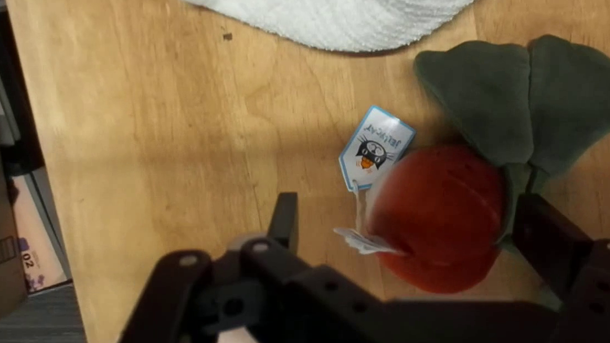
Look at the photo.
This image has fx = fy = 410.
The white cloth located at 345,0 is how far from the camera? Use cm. Somewhere near 21.2 cm.
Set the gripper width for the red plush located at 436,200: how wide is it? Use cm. Probably around 6.2 cm.
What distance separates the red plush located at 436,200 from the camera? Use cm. I'd say 18.7 cm.
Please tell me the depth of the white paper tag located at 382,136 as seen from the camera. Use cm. 24.9 cm or so.
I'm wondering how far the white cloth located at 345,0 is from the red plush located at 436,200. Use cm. I get 11.3 cm.
